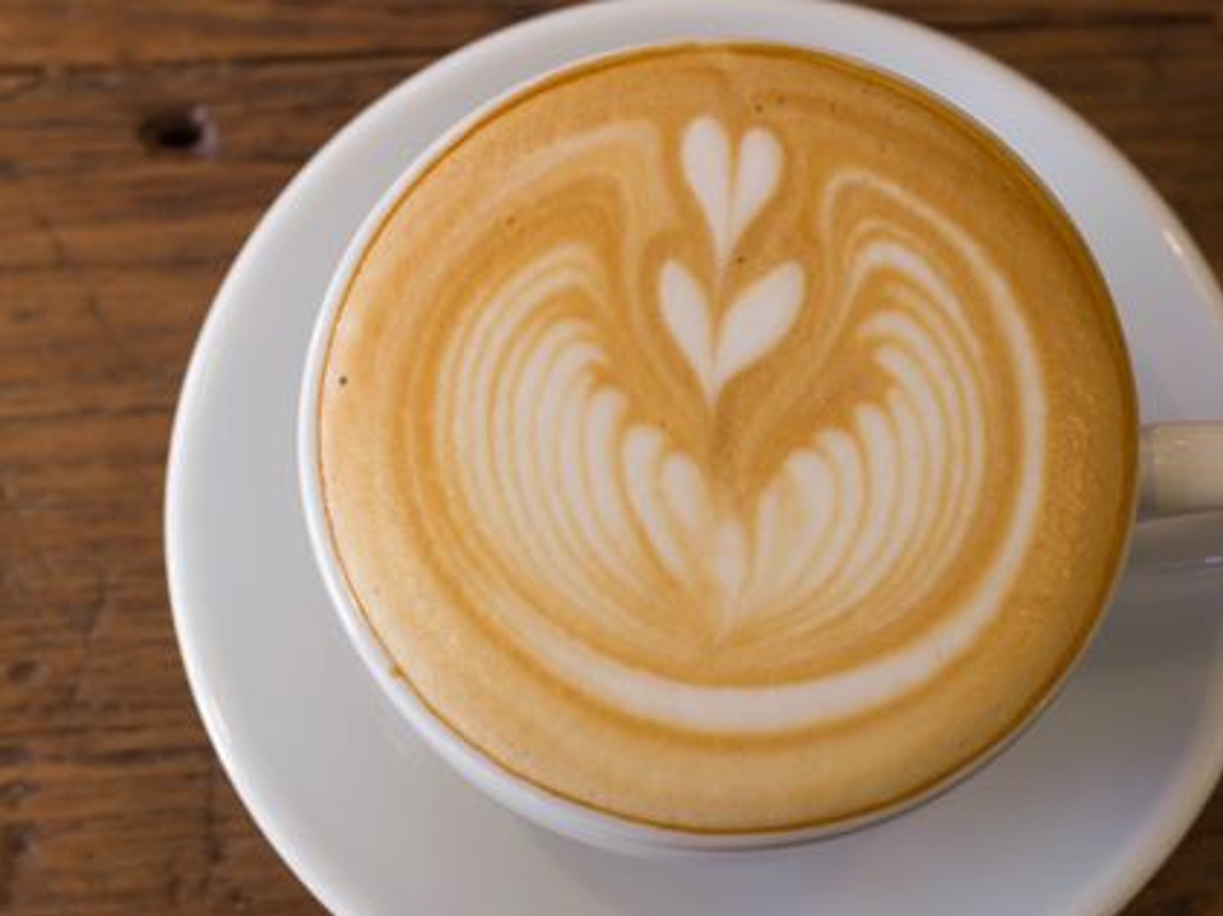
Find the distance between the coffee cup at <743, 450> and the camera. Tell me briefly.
About 26.1 centimeters.
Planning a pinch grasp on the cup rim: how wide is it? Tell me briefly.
Close to 9.4 centimeters.
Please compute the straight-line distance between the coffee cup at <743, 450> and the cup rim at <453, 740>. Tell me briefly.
Best guess: 4.7 centimeters.
